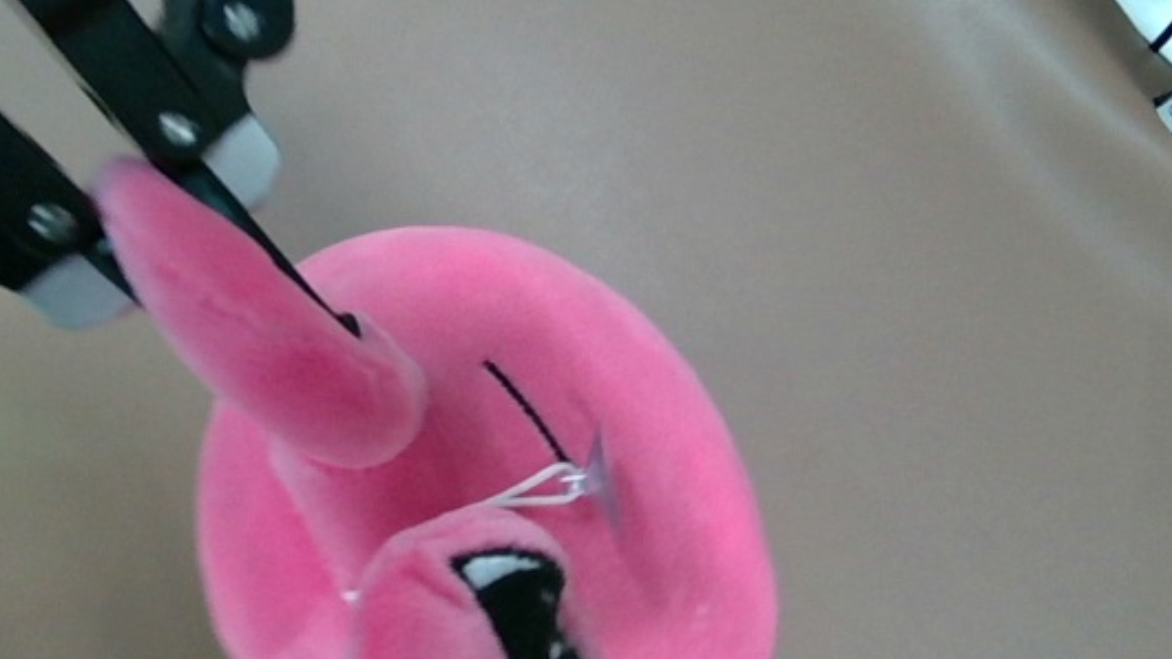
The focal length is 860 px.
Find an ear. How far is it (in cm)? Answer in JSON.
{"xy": [339, 394], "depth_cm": 17.7}
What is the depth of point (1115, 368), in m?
0.497
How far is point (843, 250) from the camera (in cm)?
55.2
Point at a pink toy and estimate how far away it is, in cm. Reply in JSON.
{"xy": [480, 542], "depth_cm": 16.5}
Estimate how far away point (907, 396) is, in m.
0.519
